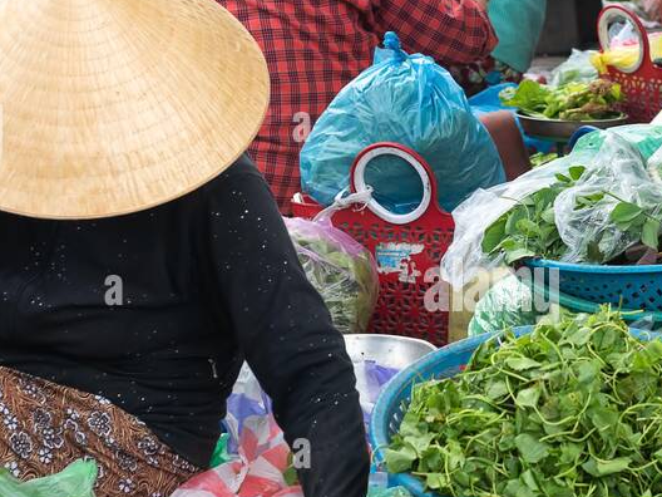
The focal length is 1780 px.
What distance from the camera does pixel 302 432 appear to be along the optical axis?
312 cm

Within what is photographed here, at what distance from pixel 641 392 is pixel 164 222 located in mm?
972

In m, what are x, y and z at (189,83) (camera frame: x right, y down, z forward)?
(-0.24, -0.28, 3.12)

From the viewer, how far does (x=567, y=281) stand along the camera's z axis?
3552 mm

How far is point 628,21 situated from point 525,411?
2698 millimetres

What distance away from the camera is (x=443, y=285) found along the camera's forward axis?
4144 mm

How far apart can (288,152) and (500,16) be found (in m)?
1.34

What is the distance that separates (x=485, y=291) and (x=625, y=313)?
0.53 meters

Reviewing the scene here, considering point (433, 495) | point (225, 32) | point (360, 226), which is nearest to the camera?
point (433, 495)

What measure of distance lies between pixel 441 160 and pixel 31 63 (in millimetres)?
1466

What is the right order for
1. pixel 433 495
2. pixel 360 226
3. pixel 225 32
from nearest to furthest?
pixel 433 495 < pixel 225 32 < pixel 360 226

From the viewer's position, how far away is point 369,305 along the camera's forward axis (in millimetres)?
4145

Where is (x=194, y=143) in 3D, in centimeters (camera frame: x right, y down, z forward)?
(-23, -18, 308)

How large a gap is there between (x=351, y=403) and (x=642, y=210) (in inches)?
32.3

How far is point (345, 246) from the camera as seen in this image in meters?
4.11

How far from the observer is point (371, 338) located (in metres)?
4.05

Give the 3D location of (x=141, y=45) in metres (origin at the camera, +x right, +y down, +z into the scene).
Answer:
(-0.32, -0.34, 3.11)

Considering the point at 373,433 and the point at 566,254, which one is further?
the point at 566,254

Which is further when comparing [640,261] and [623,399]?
[640,261]

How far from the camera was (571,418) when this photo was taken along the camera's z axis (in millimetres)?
2665

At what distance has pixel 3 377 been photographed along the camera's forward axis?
3348 mm

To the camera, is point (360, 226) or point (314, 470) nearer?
point (314, 470)

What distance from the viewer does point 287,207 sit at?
15.2 ft
